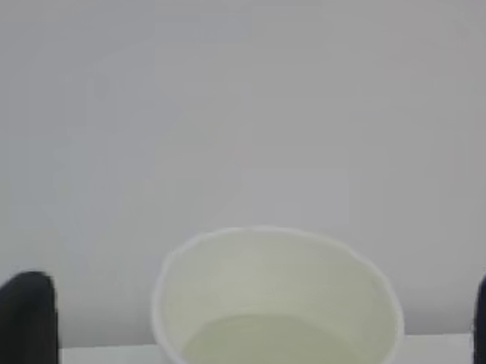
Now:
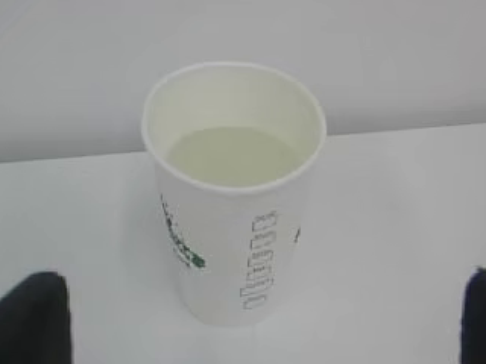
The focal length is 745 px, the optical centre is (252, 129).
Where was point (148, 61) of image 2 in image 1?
[172, 232]
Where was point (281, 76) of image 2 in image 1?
[340, 250]
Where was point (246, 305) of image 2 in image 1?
out of view
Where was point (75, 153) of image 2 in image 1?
[74, 344]
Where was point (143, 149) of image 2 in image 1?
[152, 340]
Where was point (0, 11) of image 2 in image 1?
[3, 163]
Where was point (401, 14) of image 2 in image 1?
[479, 191]
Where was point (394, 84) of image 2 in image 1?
[468, 277]
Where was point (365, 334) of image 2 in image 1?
out of view
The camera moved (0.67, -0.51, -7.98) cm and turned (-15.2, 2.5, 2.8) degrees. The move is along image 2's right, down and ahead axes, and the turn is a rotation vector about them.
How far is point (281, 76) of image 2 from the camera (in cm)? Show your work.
Same point in image 1: (340, 250)
Lens distortion: small
Without the rotation = (340, 250) rotated by (15.2, -2.5, -2.8) degrees = (307, 47)
Parallax in y = 47 − 76 = -29 px
Pixels from centre = 47 − 129 = -82 px
Depth = (focal length × move down − pixels from centre × move ahead) ÷ parallax = (745 × (-0.51) − (-82) × (-7.98)) ÷ (-29) = (-379.95 − 654.36) ÷ (-29) = -1034.31 ÷ (-29) = 35.7 cm
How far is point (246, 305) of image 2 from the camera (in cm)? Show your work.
Same point in image 1: out of view, so can't triangulate
Depth by eye ≈ 37.7 cm
